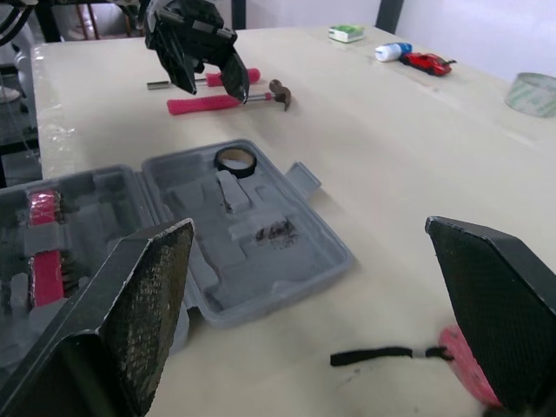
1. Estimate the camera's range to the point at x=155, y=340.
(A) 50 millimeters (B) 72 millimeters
B
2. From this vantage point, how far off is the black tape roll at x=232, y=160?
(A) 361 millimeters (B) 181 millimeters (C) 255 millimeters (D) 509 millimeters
A
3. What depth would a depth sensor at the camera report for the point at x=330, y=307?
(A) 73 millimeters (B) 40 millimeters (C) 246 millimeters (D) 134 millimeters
C
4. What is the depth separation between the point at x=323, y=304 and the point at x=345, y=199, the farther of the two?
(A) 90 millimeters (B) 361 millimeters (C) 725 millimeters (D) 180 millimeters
A
